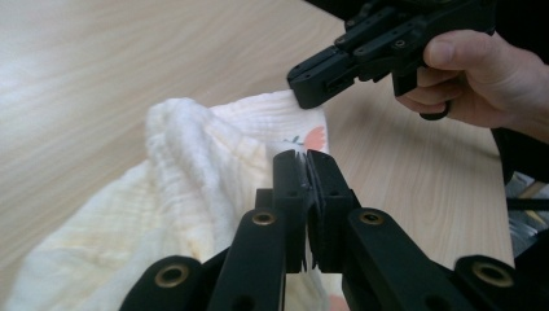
Operator: Report the depth value at point (319, 38). [metres] Round it. Number only.
Robot: 0.37
Operator: which of point (127, 35) and point (339, 17) does the camera see from farther away
Robot: point (339, 17)
Operator: Hey, which is nearer the camera, point (277, 74) or point (487, 13)?
Robot: point (487, 13)
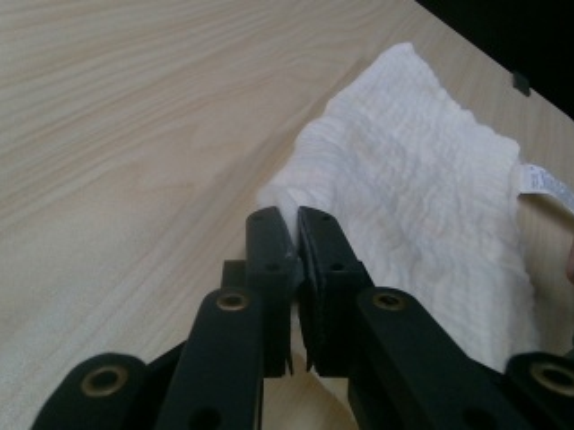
Operator: Report the depth value at point (382, 104). [metres] Round it. Number only.
Robot: 0.25
Operator: which of point (384, 34) and point (296, 292) does the camera see from farther away
Robot: point (384, 34)
Operator: Hey, which is nearer the camera, point (253, 108) or point (42, 353)?
Robot: point (42, 353)
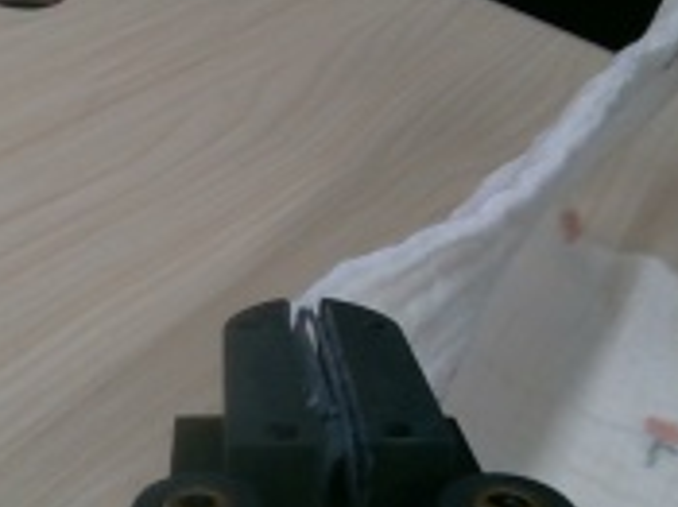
Operator: Report the depth value at point (168, 94). [metres] Round it. Number only.
Robot: 0.39
Operator: which of point (13, 334) and point (218, 118) does the camera see from farther away
Robot: point (218, 118)
Operator: Hey, which is nearer the camera, point (656, 52) or point (633, 416)?
Robot: point (656, 52)
